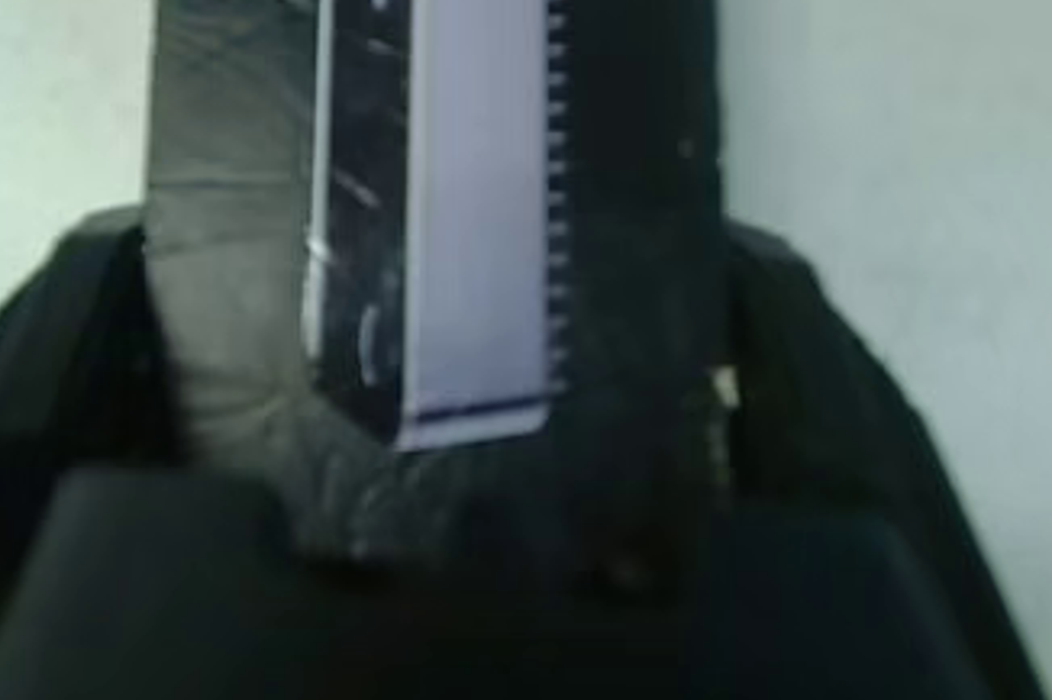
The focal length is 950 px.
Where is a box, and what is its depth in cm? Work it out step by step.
Position in the image: (375, 8)
Opposite edges: (156, 54), (711, 54)
Apparent span = 711 - 156 = 555 px
Actual span: about 5.4 cm
Distance from the camera = focal length * actual span / apparent span = 950 * 5.4 / 555 = 9.2 cm
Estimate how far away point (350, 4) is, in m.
0.092
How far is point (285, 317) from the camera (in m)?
0.087
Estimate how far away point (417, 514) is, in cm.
8.2
